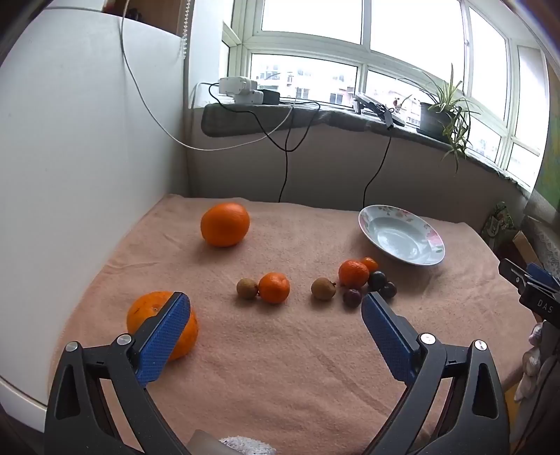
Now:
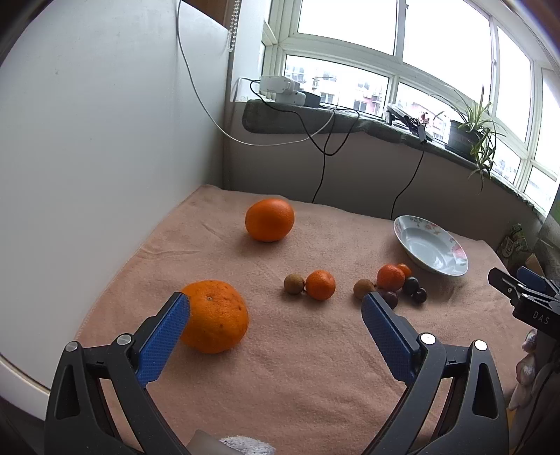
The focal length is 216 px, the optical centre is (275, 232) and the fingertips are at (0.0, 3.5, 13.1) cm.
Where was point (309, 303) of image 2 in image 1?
[263, 307]
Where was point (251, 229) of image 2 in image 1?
[206, 236]
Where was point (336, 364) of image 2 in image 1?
[290, 369]
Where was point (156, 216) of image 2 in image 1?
[120, 231]
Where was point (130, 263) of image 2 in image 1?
[97, 279]
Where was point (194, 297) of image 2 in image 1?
[142, 308]
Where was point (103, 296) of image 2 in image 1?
[75, 313]
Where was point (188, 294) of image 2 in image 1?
[138, 306]
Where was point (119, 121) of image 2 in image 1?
[72, 148]
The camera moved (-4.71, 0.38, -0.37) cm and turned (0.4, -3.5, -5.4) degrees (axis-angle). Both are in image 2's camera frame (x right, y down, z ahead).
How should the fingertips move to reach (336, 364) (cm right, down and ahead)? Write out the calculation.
Match in image 1: (290, 369)
Lens distortion: too large to triangulate
Depth ≈ 17.7 cm
Right of the camera ≈ 5.9 cm
Down from the camera ≈ 12.9 cm
From the fingertips = (right, down, depth) - fingertips = (5.9, 12.9, 17.7) - (0.0, 3.5, 13.1) = (5.9, 9.4, 4.6) cm
If I closed now, would that point be between the fingertips? no
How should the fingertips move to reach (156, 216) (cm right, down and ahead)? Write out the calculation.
Match in image 1: (120, 231)
Lens distortion: too large to triangulate
Depth ≈ 30.5 cm
Right of the camera ≈ -18.9 cm
Down from the camera ≈ -2.7 cm
From the fingertips = (right, down, depth) - fingertips = (-18.9, -2.7, 30.5) - (0.0, 3.5, 13.1) = (-18.9, -6.2, 17.4) cm
If I closed now, would that point be between the fingertips? no
